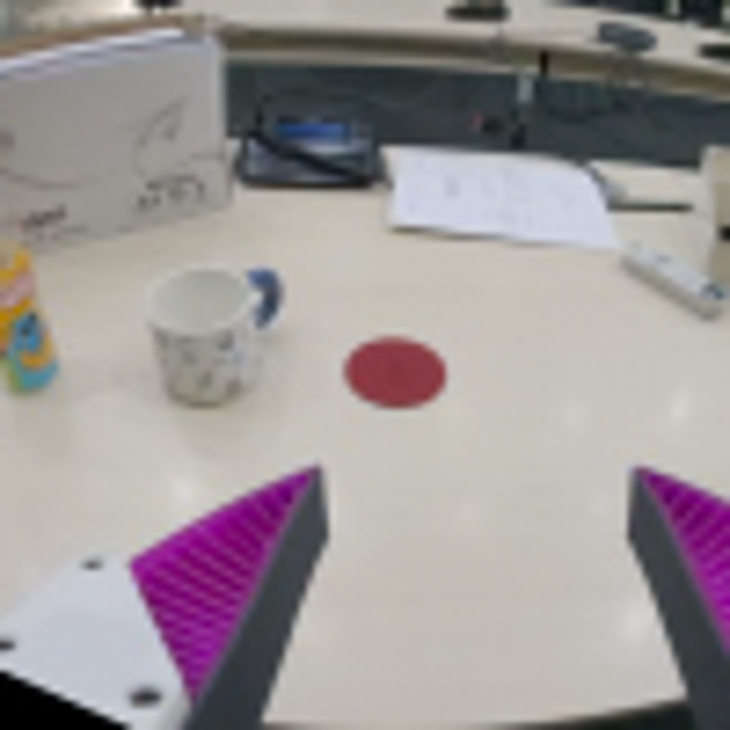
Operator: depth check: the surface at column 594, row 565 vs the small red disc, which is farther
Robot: the small red disc
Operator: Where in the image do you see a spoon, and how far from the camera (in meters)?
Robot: This image doesn't seem to have a spoon in it.
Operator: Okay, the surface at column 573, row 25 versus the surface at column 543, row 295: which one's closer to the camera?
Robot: the surface at column 543, row 295
